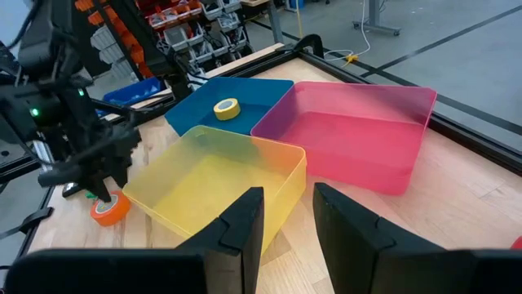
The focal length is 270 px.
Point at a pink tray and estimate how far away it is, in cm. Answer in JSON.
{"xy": [356, 123], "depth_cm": 50.0}
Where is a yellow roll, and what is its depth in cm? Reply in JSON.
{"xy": [227, 110], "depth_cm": 61.5}
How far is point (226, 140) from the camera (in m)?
0.49
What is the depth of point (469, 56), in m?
2.17
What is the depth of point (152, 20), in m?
2.01
